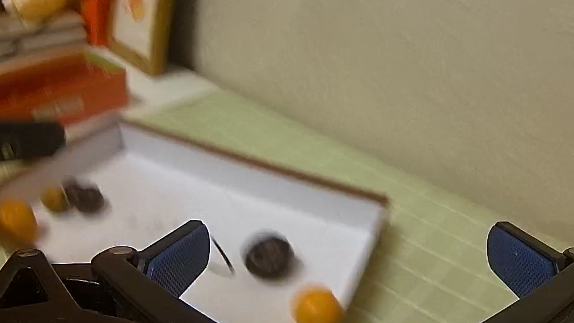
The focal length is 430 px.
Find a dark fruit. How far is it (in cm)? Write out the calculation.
Location: (268, 256)
Opposite edges: (259, 234), (278, 281)
Size in pixels = sqrt((278 - 259)^2 + (281 - 234)^2) = 51 px
Physical size: about 4.0 cm
Distance = focal length * physical size / size in pixels = 430 * 4.0 / 51 = 33.7 cm
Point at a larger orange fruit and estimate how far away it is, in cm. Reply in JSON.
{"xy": [12, 219], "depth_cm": 27.1}
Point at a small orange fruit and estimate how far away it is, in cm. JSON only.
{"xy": [317, 309], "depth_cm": 26.8}
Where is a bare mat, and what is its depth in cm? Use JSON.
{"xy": [440, 264], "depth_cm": 36.3}
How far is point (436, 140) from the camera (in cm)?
50.2
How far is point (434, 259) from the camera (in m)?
0.37
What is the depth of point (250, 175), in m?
0.41
